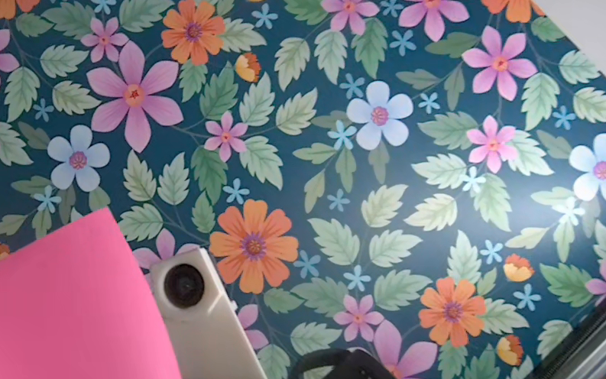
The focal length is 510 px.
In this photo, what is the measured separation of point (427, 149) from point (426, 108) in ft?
0.17

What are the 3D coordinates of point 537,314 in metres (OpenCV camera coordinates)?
(0.293, 0.159, 0.848)

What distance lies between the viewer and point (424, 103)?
80.3 centimetres

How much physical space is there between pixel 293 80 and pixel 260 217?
0.604ft

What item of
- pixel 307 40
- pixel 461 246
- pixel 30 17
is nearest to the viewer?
pixel 30 17

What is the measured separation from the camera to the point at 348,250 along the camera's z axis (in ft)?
2.54

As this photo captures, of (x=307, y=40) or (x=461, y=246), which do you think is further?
(x=461, y=246)

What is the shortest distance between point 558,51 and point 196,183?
51.8cm

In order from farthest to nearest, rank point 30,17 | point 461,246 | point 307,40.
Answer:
point 461,246, point 307,40, point 30,17

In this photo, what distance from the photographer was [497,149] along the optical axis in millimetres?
832

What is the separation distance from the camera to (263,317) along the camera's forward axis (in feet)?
2.43

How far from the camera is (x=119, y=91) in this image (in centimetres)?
67.8

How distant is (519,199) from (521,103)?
123mm

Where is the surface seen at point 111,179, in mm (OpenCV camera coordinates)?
(-264, -14, 676)

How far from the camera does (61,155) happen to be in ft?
2.15

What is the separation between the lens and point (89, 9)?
664 millimetres

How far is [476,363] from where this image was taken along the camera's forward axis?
2.703 feet

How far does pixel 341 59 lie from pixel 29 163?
1.497 ft

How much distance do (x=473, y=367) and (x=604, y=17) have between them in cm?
46.8

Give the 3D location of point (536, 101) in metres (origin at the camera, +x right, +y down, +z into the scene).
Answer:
(0.291, -0.112, 0.848)

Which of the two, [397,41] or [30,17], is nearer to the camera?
[30,17]

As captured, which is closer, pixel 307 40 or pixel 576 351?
pixel 307 40

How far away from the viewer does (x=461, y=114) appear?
81.8 centimetres
